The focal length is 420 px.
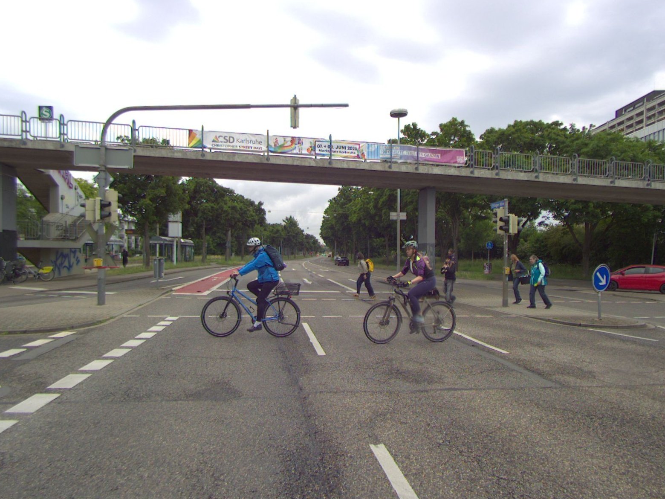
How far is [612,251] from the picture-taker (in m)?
38.1

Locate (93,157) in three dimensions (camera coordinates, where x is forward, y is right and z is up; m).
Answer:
(11.36, -6.61, 2.45)

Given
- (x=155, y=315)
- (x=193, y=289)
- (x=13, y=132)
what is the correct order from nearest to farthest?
(x=155, y=315) < (x=193, y=289) < (x=13, y=132)

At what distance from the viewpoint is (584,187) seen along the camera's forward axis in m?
23.2

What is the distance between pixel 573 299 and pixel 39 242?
23.8 meters

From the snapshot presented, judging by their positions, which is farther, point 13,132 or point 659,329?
point 13,132

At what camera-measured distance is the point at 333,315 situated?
10193mm

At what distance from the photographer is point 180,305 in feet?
35.6

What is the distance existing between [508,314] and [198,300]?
8622 mm

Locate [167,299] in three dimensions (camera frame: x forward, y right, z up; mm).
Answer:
(12196, -4906, -1418)

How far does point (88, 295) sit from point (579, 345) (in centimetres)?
1310

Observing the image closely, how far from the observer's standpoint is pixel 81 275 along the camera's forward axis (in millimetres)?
21199

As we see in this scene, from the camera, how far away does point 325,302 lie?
12625 mm

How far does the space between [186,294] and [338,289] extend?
6.19 metres

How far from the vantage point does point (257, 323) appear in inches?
295

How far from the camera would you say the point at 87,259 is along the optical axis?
11295mm

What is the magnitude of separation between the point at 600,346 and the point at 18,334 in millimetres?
10000

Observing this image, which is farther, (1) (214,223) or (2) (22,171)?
(1) (214,223)

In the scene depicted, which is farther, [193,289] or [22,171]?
[22,171]

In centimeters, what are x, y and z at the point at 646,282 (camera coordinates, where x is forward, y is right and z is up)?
(2241, 1615, -164)

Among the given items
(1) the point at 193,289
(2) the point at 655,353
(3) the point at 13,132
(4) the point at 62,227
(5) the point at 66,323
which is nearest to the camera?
(2) the point at 655,353

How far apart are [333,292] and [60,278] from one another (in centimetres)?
1343

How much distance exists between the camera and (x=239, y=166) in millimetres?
19460
